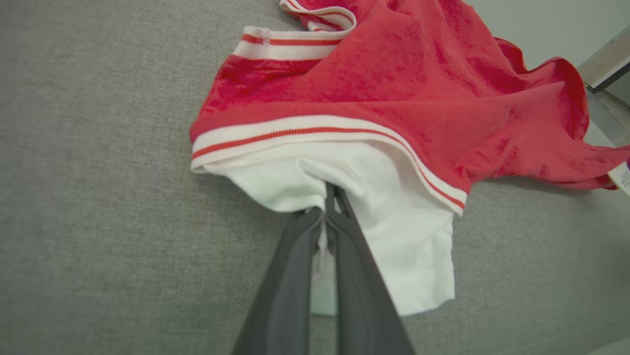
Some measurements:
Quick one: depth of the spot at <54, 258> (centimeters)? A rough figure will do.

Approx. 8 centimeters

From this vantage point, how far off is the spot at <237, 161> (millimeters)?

Approx. 101 millimeters

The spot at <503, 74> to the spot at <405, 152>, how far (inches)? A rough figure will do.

Approx. 7 inches

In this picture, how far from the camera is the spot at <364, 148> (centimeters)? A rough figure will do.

Approx. 12 centimeters

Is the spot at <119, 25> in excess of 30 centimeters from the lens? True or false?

False

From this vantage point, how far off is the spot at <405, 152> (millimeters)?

Approx. 129 millimeters

